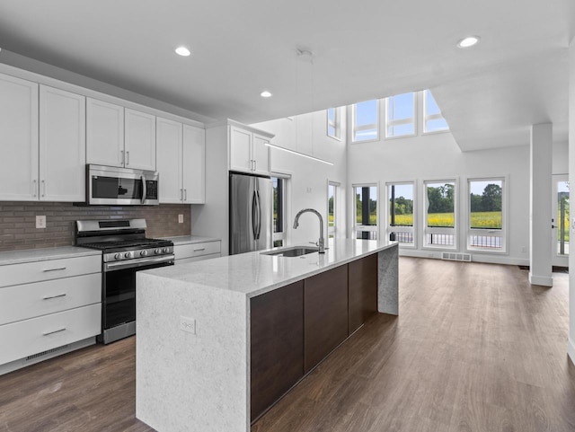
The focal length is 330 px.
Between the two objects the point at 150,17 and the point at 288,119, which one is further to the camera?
the point at 288,119

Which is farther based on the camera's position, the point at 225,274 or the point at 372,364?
the point at 372,364

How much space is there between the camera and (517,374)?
246 cm

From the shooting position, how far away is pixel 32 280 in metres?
2.58

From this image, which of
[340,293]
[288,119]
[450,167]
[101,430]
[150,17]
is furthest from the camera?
[450,167]

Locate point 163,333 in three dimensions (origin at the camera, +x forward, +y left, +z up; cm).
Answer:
(183, 68, -65)

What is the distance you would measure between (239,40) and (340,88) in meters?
1.43

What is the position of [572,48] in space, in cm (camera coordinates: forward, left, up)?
(277, -237, 140)

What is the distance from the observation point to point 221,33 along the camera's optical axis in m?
2.66

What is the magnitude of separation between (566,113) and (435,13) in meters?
3.83

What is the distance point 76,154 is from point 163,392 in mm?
2327

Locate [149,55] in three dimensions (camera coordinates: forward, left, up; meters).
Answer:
(3.01, 1.25, 1.45)

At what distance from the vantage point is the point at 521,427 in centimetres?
187

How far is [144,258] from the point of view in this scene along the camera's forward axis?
130 inches

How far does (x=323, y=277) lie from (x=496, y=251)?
6.72 m

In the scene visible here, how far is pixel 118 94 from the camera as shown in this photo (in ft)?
12.6

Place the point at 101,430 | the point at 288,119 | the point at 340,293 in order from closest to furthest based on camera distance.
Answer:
the point at 101,430 → the point at 340,293 → the point at 288,119

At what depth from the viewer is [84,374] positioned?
8.16 feet

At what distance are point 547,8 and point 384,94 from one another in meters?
1.79

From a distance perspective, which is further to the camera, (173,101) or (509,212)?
(509,212)

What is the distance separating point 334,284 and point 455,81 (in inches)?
104

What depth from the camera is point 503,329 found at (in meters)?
3.40

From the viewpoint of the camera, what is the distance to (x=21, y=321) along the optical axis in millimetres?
2516
